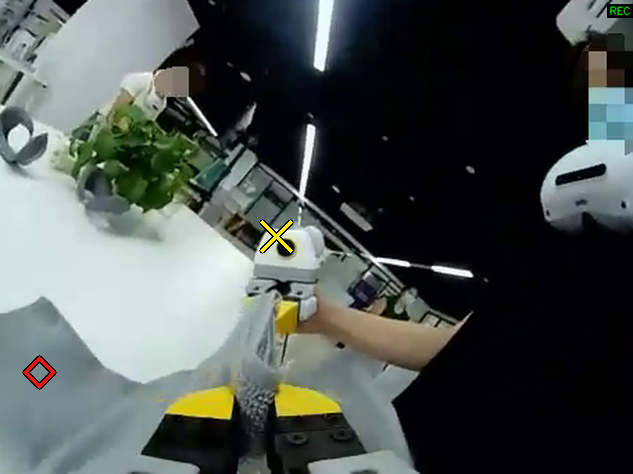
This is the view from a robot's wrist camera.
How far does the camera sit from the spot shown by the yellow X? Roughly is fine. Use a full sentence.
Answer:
Along the camera's viewing axis, the spot shown by the yellow X is 36cm out.
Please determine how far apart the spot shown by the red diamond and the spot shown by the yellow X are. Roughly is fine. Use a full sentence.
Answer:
A straight line from the spot shown by the red diamond to the spot shown by the yellow X would be 31cm long.
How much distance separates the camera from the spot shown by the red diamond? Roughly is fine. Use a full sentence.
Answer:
The range from the camera to the spot shown by the red diamond is 15cm.
